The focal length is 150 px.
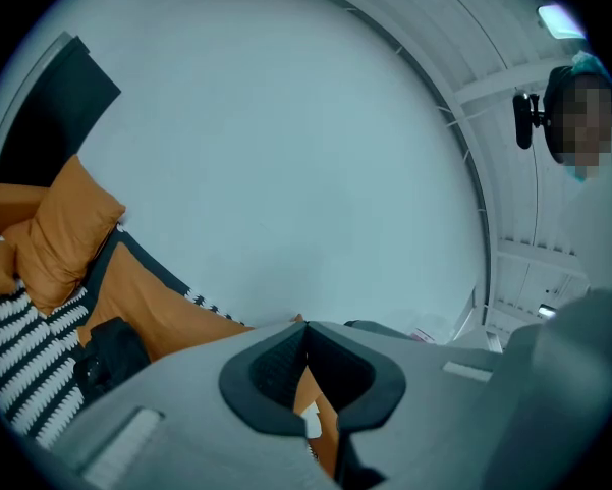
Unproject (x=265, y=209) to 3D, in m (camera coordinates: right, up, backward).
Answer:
(-0.152, 0.134, -0.558)

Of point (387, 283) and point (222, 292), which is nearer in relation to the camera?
point (222, 292)

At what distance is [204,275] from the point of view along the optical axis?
51.7 cm

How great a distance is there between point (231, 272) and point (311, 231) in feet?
1.16

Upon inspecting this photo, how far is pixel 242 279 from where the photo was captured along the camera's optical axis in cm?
56.6

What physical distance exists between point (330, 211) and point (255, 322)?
0.58 m

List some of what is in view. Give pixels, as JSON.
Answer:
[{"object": "backpack", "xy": [108, 359]}]

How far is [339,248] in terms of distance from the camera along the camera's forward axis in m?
0.68

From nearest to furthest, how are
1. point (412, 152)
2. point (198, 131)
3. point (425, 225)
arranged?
point (198, 131), point (412, 152), point (425, 225)

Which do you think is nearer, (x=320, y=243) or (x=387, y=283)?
(x=320, y=243)

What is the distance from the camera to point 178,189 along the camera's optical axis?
0.45 meters

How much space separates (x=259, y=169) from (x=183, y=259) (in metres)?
0.44

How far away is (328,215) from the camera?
641 millimetres

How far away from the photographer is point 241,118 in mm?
470

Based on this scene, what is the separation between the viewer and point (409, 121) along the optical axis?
72.8cm

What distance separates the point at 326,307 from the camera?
0.70 metres

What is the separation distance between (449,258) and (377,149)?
117.6cm

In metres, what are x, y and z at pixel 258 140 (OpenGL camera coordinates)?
(-0.180, 0.399, -0.506)
